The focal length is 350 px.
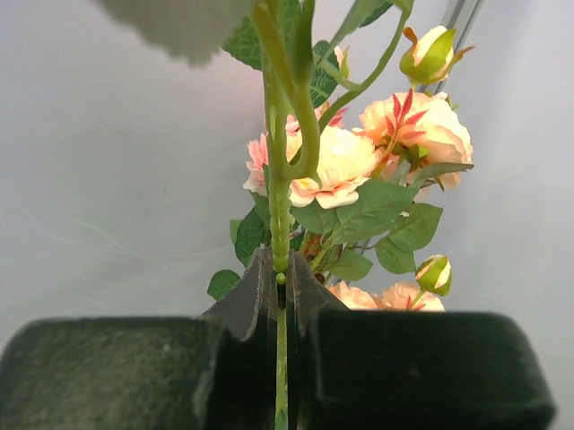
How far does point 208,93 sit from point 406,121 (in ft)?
0.631

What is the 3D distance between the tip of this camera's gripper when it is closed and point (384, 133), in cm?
12.2

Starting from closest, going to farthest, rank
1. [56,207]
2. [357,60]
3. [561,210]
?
[56,207]
[357,60]
[561,210]

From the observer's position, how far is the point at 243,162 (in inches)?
15.34

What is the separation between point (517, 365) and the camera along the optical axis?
0.103 ft

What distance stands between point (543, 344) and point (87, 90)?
2.061 ft

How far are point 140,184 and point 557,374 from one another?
59.9 cm

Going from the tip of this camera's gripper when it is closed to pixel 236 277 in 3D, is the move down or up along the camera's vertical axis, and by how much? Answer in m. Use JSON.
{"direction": "down", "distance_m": 0.038}

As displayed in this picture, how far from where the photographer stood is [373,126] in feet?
0.750

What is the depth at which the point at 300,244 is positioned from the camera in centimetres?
26.6

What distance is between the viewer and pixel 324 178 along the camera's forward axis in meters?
0.213

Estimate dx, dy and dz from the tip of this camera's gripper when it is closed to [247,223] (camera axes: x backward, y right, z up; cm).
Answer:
(-15.8, -3.2, 1.2)

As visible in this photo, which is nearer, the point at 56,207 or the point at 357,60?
the point at 56,207

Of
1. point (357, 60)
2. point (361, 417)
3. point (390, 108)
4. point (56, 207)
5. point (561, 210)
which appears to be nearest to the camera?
point (361, 417)

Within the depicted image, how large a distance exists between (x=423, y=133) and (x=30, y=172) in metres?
0.285

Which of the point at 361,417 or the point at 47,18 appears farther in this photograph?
the point at 47,18

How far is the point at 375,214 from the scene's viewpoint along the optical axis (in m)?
0.222

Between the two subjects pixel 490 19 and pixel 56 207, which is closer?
pixel 56 207

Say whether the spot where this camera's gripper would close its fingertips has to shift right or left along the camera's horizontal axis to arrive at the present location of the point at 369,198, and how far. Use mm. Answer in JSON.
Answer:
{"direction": "right", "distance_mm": 53}

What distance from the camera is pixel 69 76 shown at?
0.251m

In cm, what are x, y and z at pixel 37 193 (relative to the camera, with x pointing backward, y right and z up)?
(-28.0, -20.2, 1.8)

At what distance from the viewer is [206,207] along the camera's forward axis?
0.399 m

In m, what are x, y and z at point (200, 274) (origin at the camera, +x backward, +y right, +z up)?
(-0.469, -0.116, -0.077)

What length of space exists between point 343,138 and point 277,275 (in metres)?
0.128

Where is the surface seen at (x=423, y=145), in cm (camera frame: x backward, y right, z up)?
(-21.3, 8.2, 4.3)

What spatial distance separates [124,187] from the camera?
0.324m

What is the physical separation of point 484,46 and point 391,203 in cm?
37.2
